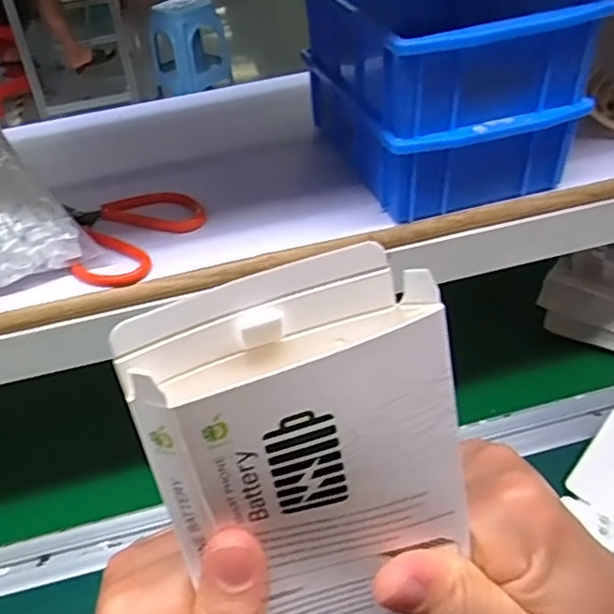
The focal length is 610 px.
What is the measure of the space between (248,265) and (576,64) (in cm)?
22.7

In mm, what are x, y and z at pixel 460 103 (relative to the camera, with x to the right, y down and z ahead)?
(89, -119, 355)

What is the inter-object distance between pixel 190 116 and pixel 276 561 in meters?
0.45

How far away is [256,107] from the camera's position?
1.748 feet

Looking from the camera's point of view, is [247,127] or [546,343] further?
[546,343]

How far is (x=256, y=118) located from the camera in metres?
0.54

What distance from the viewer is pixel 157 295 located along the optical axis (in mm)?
384

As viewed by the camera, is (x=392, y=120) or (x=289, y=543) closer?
(x=289, y=543)

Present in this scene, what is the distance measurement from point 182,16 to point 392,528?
9.282 ft

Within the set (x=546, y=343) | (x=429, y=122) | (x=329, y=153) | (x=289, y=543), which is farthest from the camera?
(x=546, y=343)

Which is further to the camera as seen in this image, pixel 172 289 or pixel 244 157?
pixel 244 157

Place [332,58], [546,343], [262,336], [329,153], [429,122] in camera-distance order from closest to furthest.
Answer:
[262,336], [429,122], [332,58], [329,153], [546,343]

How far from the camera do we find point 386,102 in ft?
1.19

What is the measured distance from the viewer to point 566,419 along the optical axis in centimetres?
56.8

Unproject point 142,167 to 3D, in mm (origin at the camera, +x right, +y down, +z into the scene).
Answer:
(-163, -139, 582)

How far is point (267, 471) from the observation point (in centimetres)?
17.1

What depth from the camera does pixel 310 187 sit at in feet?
1.80

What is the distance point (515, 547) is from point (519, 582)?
0.033 feet

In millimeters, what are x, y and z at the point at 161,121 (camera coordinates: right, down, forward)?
(-140, -179, 561)

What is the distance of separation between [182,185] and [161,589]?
0.45 metres

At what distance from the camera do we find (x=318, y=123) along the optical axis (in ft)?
1.69

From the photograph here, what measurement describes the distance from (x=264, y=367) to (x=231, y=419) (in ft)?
0.06

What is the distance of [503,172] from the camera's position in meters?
0.41
